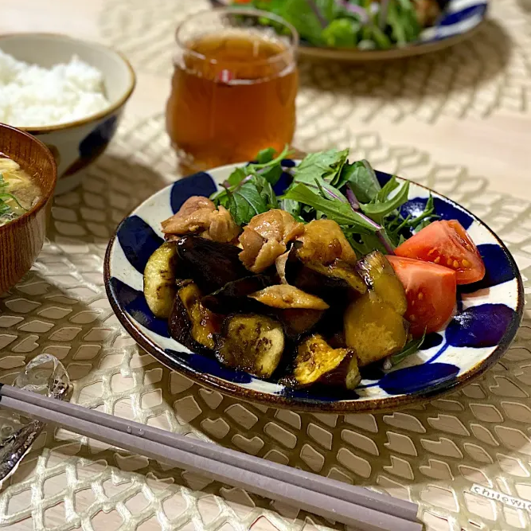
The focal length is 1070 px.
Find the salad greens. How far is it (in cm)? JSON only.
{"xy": [326, 197], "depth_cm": 58.7}
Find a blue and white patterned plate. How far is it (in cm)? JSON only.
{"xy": [377, 384], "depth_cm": 51.3}
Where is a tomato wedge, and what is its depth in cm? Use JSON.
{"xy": [446, 250], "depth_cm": 56.2}
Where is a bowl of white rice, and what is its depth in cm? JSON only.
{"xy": [38, 92], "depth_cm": 69.8}
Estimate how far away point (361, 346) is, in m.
0.517
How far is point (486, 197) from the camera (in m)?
0.696
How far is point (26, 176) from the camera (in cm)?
60.1
